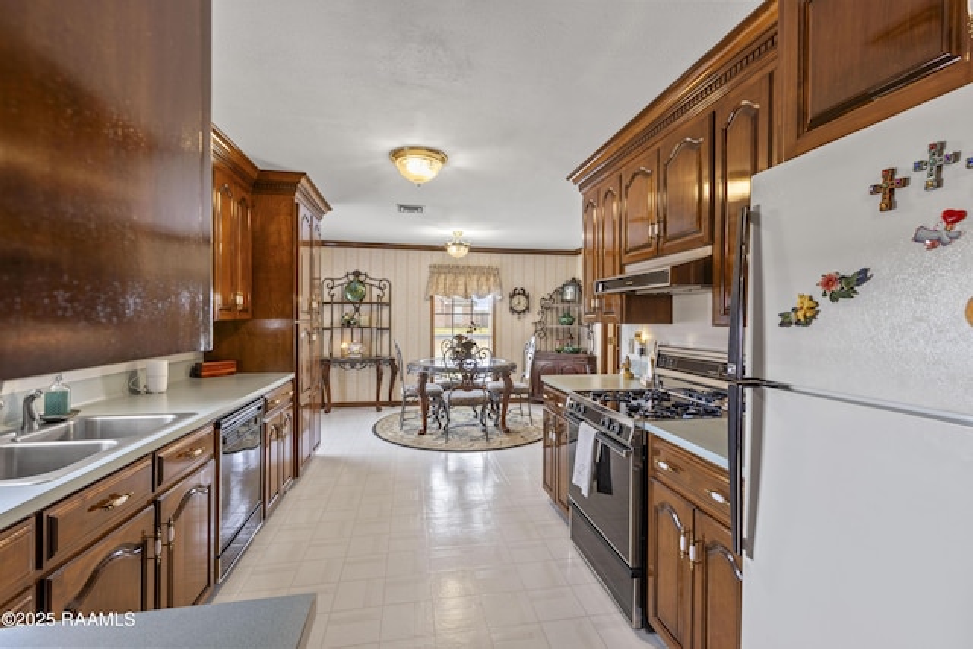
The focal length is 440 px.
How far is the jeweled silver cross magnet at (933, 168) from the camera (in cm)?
71.4
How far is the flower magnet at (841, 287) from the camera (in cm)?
86.6
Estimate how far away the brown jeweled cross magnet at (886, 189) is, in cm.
78.6
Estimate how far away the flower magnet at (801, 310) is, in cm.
94.2
